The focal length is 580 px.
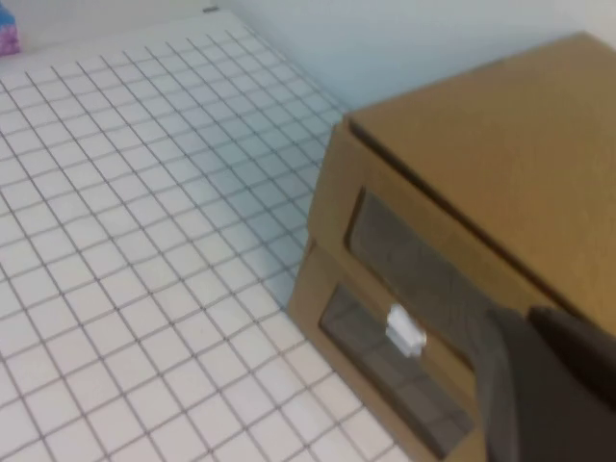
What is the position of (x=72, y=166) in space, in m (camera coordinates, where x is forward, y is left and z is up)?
(0.721, 0.280, 0.087)

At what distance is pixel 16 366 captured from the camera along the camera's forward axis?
1.768 ft

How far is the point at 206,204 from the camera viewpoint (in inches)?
27.99

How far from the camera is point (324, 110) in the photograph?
882 millimetres

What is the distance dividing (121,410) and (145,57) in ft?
1.90

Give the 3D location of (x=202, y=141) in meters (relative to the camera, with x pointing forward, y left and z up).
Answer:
(0.791, 0.133, 0.131)

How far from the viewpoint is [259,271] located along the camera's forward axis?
0.65 m

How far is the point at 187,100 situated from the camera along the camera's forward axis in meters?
0.85

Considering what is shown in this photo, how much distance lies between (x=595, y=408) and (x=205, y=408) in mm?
502

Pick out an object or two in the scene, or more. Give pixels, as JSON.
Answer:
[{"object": "shoe box", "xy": [501, 143]}]

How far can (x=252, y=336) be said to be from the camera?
593 millimetres

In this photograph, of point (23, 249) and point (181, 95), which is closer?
point (23, 249)

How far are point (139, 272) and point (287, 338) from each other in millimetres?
176

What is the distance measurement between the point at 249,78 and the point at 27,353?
1.762 ft

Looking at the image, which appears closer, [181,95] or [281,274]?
[281,274]

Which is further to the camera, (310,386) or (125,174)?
(125,174)

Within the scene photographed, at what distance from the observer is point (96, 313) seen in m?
0.59

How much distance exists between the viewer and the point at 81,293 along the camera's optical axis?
0.60 meters
